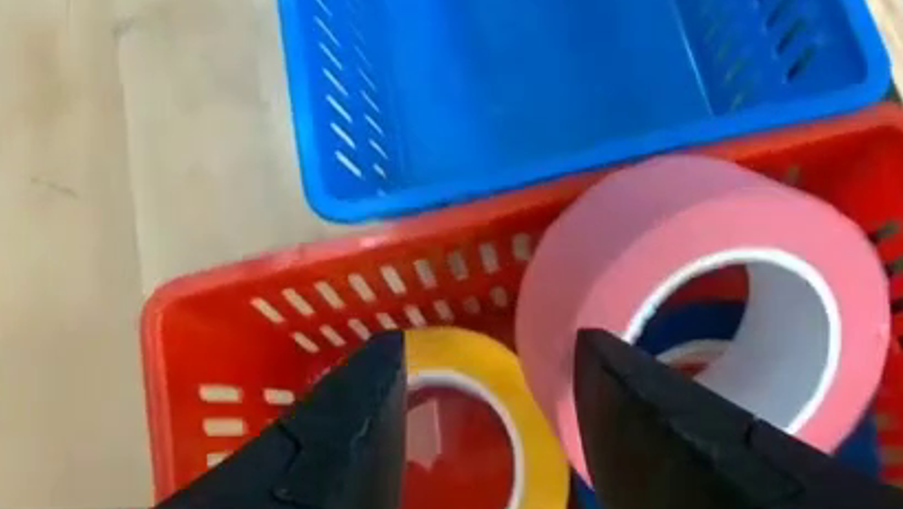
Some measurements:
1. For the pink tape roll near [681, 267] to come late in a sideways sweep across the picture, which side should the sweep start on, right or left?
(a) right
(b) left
b
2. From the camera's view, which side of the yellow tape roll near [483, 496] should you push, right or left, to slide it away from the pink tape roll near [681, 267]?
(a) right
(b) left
a
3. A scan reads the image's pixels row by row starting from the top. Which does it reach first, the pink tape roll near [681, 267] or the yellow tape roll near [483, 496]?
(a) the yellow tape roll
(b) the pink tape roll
b
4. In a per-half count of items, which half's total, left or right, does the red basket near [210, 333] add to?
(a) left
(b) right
a
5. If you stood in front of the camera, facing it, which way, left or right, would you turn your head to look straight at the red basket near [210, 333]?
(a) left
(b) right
b
